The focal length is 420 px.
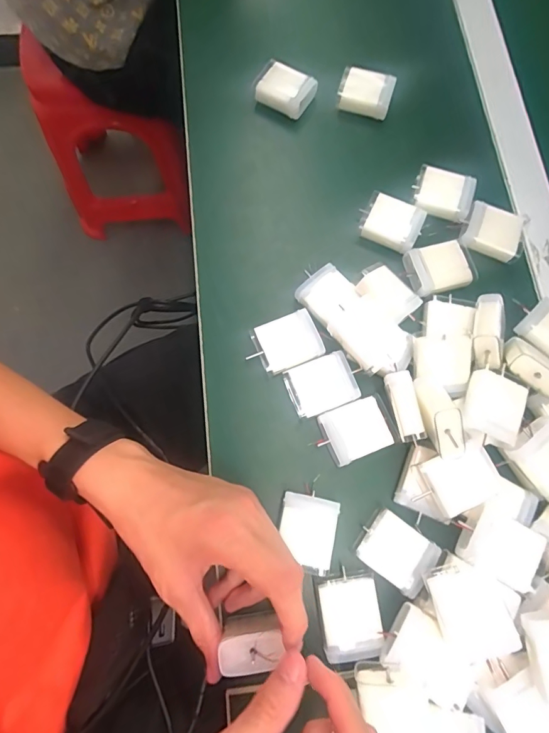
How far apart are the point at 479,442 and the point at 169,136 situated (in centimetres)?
82.6

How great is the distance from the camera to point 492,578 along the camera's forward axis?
280 mm

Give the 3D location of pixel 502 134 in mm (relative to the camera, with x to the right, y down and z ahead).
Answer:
(226, -230, 417)

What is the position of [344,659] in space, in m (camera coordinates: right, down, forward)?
(0.047, 0.194, 0.280)

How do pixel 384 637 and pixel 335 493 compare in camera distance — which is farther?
pixel 335 493

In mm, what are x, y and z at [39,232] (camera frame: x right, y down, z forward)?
(-694, -394, 1240)

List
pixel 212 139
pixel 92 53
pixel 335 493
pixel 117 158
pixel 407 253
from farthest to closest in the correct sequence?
pixel 117 158 > pixel 92 53 > pixel 212 139 > pixel 407 253 > pixel 335 493

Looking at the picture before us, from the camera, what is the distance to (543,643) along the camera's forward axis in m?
0.26

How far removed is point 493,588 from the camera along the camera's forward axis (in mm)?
279

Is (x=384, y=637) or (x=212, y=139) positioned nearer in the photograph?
(x=384, y=637)

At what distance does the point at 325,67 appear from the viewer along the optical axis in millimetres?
528

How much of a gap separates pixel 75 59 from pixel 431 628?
890mm

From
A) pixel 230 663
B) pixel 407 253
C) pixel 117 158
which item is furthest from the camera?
pixel 117 158

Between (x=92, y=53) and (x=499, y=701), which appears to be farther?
(x=92, y=53)

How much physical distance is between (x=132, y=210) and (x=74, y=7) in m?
0.49

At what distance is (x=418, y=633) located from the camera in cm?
27.2

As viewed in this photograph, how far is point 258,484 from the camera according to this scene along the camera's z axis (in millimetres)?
322

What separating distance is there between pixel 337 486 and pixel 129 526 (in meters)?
0.15

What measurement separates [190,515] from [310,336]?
16.2 centimetres

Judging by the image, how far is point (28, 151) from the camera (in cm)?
126.5

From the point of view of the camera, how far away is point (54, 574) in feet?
1.05

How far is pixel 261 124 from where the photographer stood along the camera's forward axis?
0.41m

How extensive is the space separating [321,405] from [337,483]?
0.06 metres
